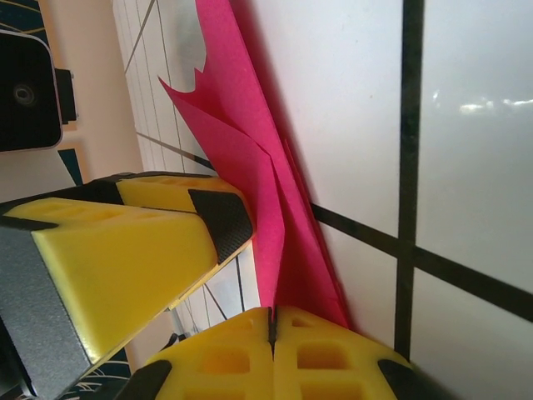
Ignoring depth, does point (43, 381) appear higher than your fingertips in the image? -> No.
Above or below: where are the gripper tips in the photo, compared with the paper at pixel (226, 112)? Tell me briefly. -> In the photo, the gripper tips are below the paper at pixel (226, 112).
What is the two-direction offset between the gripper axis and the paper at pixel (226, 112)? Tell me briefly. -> That's 1.6 cm to the left and 5.0 cm up.
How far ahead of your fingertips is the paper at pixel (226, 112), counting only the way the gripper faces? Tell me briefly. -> Estimated 4.6 cm.
